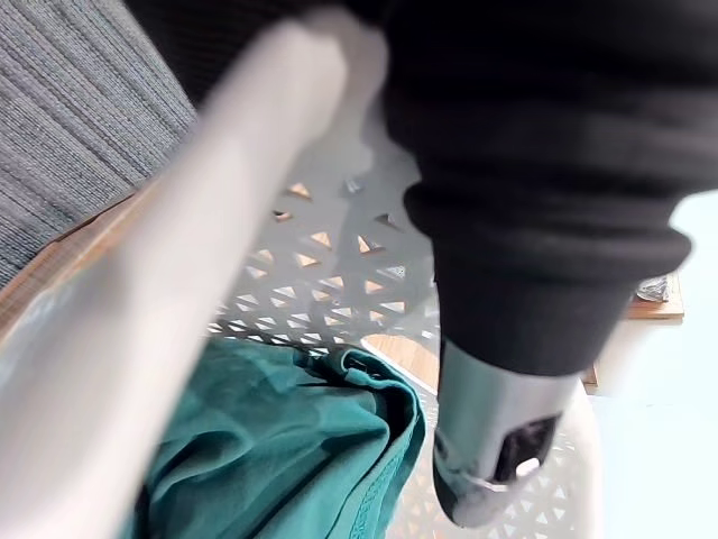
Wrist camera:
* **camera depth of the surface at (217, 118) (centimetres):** 6.3
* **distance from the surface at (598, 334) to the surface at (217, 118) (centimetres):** 8.5
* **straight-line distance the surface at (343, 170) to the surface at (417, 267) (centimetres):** 4.2
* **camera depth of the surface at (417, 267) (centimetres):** 10.5
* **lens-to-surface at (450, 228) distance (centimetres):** 6.1
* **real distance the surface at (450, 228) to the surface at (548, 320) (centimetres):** 2.7
